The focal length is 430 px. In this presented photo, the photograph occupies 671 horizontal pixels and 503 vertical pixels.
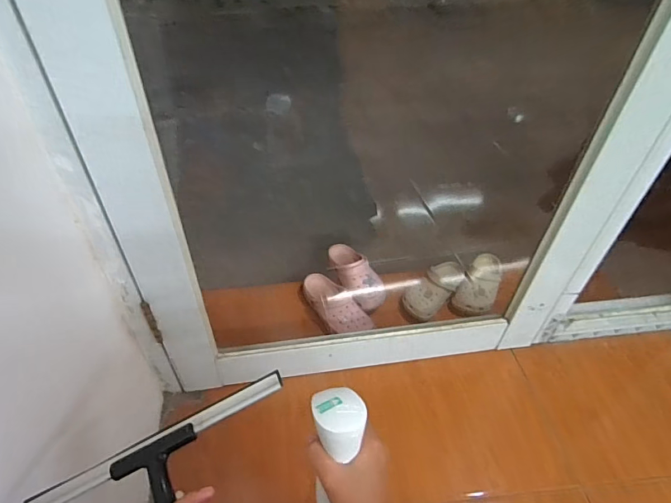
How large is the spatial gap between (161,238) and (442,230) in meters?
1.335

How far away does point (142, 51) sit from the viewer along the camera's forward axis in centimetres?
202.9

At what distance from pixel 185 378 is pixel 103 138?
22.28 inches

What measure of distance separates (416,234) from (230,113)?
1.587 m

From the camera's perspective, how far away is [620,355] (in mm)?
1096

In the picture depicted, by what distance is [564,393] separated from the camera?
99.8cm

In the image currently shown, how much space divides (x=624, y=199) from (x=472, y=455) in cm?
55.3

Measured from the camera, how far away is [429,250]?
1.800 m

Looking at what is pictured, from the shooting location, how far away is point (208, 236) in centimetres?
188.0

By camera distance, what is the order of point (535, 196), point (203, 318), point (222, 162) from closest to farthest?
point (203, 318)
point (535, 196)
point (222, 162)

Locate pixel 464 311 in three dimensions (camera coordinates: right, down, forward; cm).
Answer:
(38.1, 17.9, 130.9)

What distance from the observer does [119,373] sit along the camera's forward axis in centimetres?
66.5

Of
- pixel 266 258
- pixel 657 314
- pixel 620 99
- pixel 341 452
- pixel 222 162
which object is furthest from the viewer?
pixel 222 162

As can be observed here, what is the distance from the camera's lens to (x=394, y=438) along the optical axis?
2.985 feet

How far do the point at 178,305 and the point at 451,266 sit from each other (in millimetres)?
903

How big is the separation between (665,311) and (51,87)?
1357 mm

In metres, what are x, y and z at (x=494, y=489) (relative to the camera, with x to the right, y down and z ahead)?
(0.298, 0.450, 0.836)

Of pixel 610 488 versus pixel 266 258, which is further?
pixel 266 258

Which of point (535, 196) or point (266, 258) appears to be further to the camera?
point (535, 196)

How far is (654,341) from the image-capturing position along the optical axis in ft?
3.772

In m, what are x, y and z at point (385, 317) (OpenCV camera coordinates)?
(0.146, 0.196, 1.298)

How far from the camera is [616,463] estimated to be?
89.2 cm
